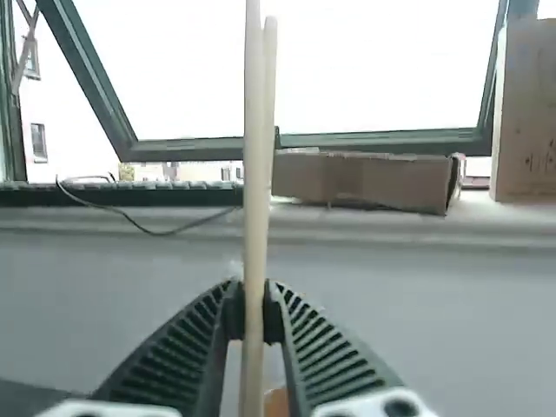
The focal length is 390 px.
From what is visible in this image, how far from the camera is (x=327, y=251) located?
0.43 m

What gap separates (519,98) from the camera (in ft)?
1.26

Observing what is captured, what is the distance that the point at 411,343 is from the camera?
42.0cm

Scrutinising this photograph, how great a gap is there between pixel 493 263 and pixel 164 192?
375 mm

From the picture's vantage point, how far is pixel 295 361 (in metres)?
0.09

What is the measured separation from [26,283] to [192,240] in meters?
0.31

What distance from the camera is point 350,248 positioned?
0.42m

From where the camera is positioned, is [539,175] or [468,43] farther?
[468,43]

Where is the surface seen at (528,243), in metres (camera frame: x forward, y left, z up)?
(0.360, -0.219, -0.032)

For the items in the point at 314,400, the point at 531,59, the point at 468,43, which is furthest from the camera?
the point at 468,43

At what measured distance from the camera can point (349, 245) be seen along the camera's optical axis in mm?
421

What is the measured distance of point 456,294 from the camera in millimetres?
400

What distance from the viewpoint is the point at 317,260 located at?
438 mm

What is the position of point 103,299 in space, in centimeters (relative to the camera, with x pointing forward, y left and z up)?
(54.8, 25.9, -12.6)

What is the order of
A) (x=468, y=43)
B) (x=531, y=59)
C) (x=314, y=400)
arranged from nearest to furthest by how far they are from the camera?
(x=314, y=400), (x=531, y=59), (x=468, y=43)

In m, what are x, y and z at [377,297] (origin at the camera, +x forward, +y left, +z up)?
(0.425, -0.095, -0.096)

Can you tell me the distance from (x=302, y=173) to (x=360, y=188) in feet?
0.22

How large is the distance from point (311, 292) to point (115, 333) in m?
0.30

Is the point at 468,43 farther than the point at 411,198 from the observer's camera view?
Yes

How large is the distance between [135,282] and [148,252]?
0.05 metres

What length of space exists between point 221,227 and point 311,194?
115mm

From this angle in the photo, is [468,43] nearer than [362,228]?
No

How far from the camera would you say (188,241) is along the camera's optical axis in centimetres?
48.8
